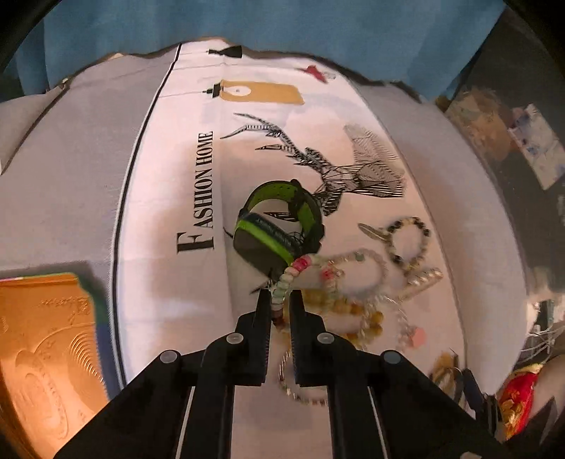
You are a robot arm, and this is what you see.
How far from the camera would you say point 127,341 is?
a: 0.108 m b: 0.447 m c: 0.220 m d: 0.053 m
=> a
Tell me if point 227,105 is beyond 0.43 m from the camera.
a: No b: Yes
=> a
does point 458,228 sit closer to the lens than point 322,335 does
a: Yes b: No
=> b
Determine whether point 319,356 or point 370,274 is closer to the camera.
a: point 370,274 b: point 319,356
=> b
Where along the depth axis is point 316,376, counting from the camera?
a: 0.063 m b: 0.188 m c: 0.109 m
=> a
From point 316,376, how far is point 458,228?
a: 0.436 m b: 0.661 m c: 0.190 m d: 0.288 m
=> d
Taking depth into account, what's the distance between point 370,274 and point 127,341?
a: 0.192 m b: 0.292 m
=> a
